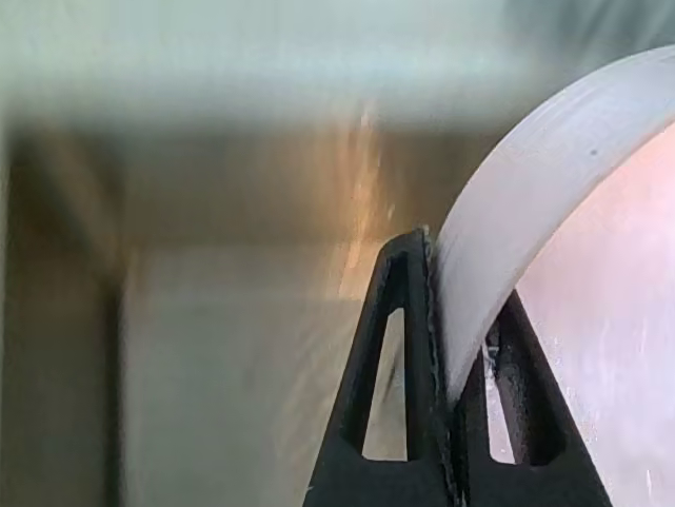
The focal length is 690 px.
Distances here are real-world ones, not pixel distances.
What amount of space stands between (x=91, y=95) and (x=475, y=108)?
0.536ft

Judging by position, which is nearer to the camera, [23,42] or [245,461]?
[23,42]

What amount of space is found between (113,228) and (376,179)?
0.154 metres

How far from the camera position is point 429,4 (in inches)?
12.24

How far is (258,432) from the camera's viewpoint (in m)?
0.462

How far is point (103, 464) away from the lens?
0.402 metres

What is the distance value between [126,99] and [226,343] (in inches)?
9.17

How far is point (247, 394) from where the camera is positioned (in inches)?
18.42

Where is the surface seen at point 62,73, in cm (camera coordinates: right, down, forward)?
(-10.8, -7.0, 27.2)

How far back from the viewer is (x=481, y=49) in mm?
307

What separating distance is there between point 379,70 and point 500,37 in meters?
0.062

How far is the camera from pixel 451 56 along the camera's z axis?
0.996ft

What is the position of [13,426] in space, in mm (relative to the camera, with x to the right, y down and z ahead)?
(-116, 62, 242)

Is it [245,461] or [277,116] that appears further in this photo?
[245,461]

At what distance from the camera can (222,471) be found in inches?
17.76

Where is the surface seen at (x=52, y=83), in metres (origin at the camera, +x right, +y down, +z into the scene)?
(-0.111, -0.066, 0.270)

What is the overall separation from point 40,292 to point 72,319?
6.0cm

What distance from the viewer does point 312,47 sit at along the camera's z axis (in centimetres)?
29.4

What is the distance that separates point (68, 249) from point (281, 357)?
0.181m

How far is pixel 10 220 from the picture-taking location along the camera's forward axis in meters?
0.257
